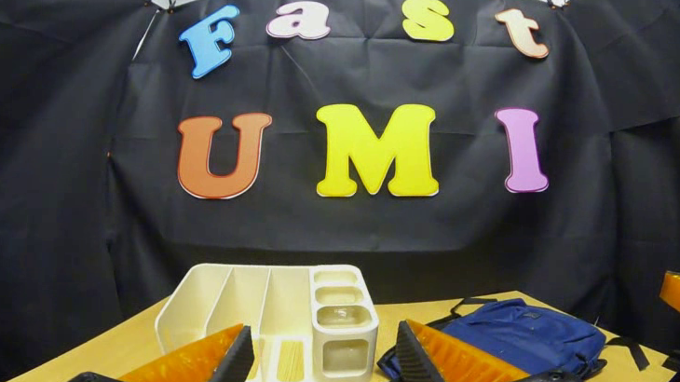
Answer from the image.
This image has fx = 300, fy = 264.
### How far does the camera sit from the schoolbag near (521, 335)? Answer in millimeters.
approx. 389 millimeters

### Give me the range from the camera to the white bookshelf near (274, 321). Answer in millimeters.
approx. 550 millimeters

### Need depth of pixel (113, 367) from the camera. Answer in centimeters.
approx. 30.4 centimeters

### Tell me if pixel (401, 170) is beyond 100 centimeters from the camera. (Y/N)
N

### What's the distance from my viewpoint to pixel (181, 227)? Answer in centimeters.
approx. 78.3 centimeters

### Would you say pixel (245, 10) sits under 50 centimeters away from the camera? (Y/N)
N

